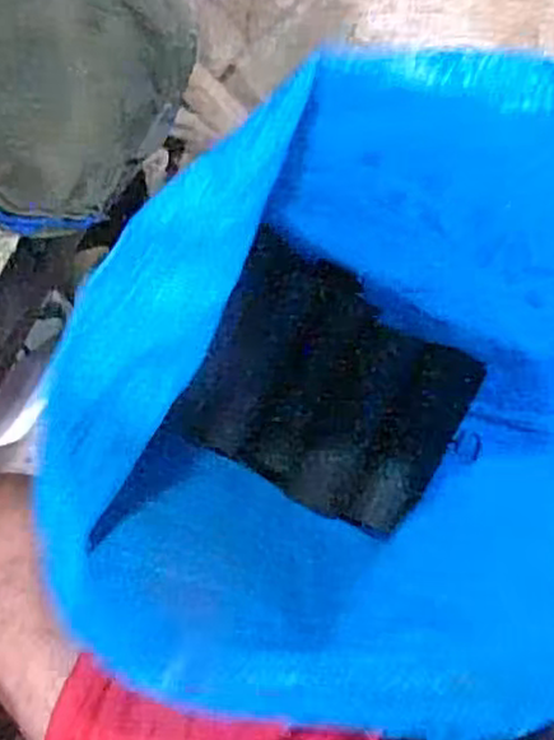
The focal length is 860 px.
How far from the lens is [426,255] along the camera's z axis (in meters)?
0.658

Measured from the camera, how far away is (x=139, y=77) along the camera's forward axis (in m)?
0.455

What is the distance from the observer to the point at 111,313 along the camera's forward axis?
388 millimetres

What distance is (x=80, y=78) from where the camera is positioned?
0.439 meters

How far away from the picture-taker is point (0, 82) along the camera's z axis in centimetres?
43.4

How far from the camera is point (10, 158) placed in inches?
17.23

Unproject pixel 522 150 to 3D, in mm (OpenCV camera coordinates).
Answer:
(117, -106, 436)

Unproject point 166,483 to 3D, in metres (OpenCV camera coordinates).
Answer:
(-0.085, 0.085, 0.639)

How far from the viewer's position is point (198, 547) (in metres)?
0.513

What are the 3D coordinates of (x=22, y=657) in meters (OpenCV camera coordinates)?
(-0.138, 0.155, 0.447)

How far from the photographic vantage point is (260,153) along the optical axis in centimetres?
38.9

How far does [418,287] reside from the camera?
713mm
